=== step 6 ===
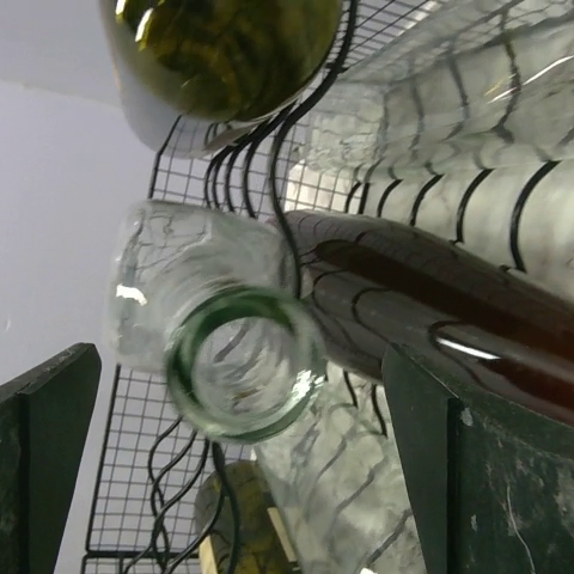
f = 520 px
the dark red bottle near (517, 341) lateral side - right
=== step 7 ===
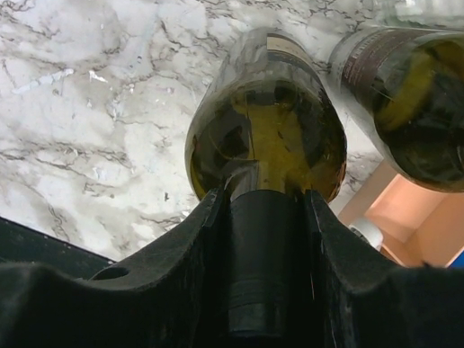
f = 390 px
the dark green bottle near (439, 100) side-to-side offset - right 7.0cm
